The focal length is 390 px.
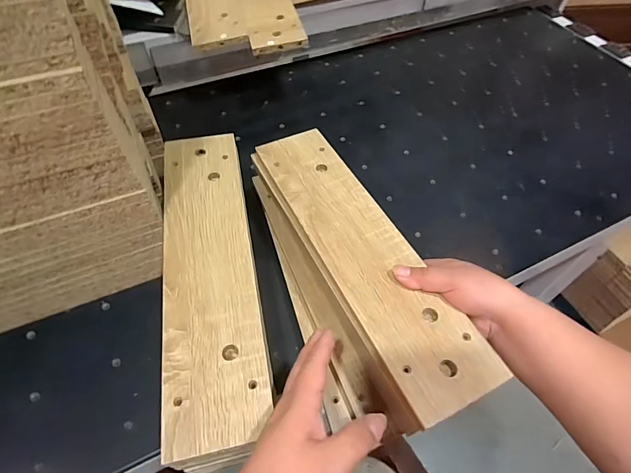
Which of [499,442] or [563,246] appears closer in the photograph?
[563,246]

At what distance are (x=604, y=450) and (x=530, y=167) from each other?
1.522ft

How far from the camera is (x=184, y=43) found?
2.156ft

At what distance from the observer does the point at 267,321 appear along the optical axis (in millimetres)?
462

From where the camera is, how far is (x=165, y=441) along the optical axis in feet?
1.026

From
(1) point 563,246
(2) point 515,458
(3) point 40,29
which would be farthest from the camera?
(2) point 515,458

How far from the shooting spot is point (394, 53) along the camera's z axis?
82.9cm

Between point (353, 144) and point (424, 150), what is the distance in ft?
0.401

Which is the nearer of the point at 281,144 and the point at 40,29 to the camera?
the point at 40,29

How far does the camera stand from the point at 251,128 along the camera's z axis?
67.5 centimetres

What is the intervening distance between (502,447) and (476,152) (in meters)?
0.977

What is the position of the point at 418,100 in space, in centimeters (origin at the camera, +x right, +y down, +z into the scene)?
(20.1, -26.6, 74.7)

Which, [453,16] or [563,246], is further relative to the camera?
[453,16]

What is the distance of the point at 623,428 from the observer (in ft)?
0.955

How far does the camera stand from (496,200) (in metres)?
0.596

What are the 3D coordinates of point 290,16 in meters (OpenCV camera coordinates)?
(-0.043, -0.369, 0.639)

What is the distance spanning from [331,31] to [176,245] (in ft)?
1.869

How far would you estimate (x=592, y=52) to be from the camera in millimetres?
850

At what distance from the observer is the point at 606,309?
1.234 metres

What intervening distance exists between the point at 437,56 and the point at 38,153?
77.2 cm

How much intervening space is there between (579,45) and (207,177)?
92.1 cm

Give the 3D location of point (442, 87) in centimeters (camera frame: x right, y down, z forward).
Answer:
(25.6, -30.2, 77.2)

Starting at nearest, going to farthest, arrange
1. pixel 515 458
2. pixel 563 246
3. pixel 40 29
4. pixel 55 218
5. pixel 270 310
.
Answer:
pixel 40 29 < pixel 55 218 < pixel 270 310 < pixel 563 246 < pixel 515 458
